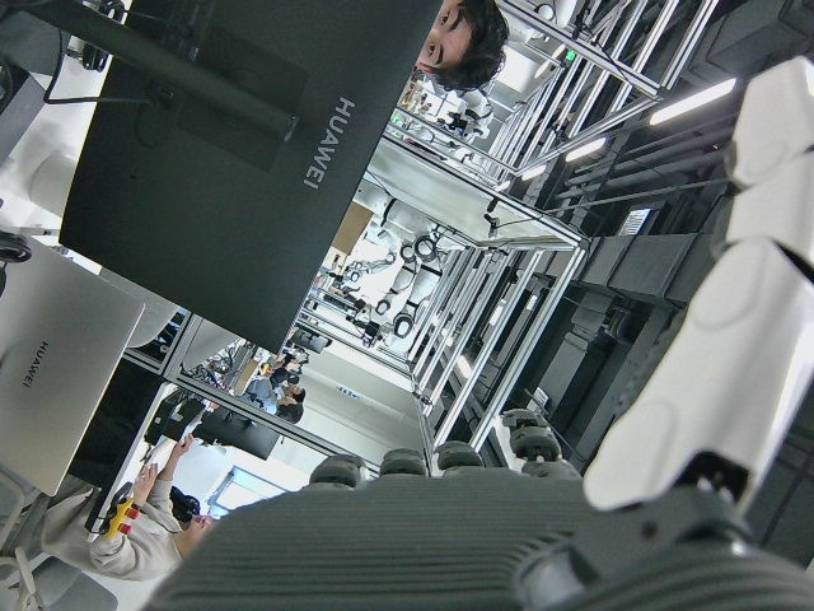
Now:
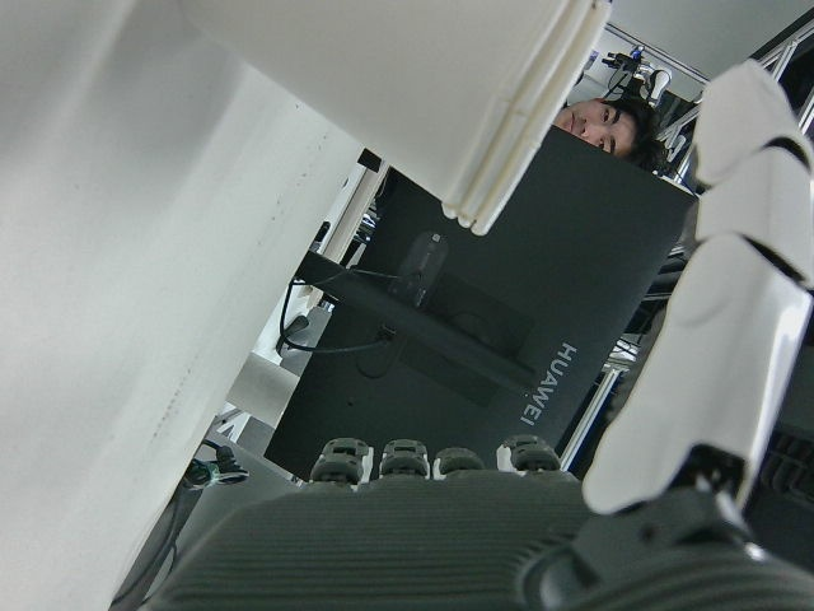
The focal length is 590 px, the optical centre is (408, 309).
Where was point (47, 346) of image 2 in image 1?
out of view
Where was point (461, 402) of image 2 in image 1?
[243, 167]
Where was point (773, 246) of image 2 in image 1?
moved
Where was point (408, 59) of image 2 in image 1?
out of view
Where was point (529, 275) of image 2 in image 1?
[301, 23]
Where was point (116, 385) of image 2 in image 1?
out of view
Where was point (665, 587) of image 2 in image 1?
on the gripper
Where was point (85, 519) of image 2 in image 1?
out of view
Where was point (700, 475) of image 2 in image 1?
on the gripper
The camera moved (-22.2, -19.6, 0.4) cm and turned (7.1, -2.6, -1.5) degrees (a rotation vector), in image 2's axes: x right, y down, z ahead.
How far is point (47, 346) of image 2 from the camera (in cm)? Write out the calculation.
Same point in image 1: out of view, so can't triangulate
Depth by eye ≈ 21.4 cm
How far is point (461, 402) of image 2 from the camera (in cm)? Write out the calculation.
Same point in image 1: (243, 167)
Lens distortion: small
Corrected for the turn = (243, 167) rotated by (-7.1, 2.6, 1.5) degrees = (278, 240)
Parallax in x = 278 - 461 = -183 px
Pixels from centre = 278 - 408 = -130 px
Depth = (focal length * move right - pixels from centre * move ahead) / parallax = (590 * (-22.2) - (-130) * 0.4) / (-183) = (-13098 - (-52)) / (-183) = -13046 / (-183) = 71.3 cm
